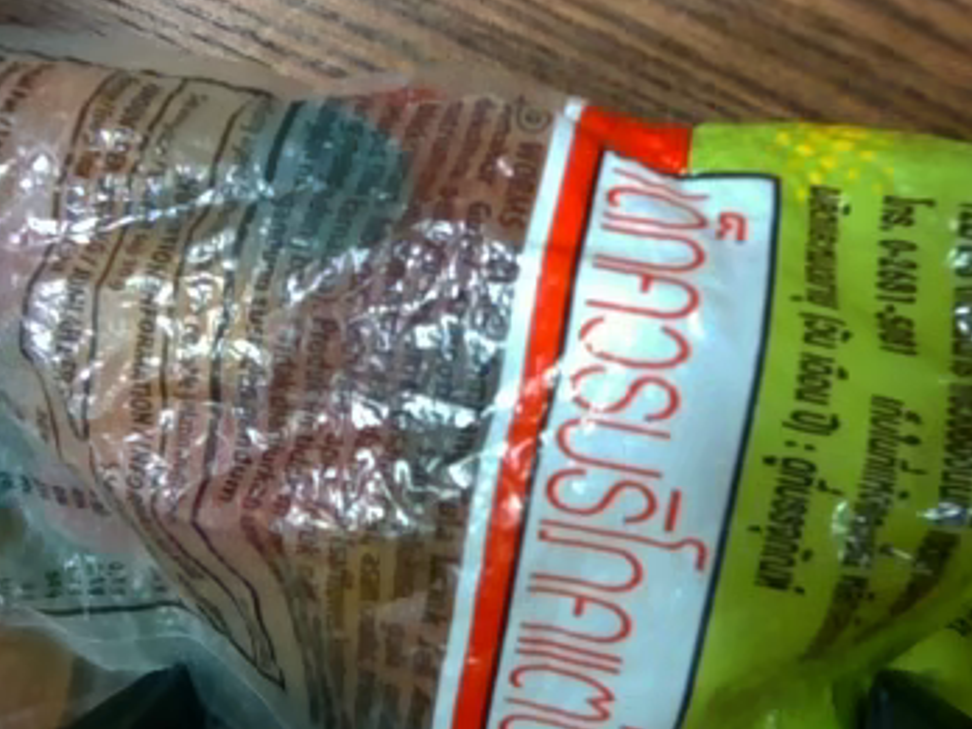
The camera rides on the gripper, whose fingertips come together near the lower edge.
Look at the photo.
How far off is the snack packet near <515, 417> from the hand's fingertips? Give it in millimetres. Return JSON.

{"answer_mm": 44}

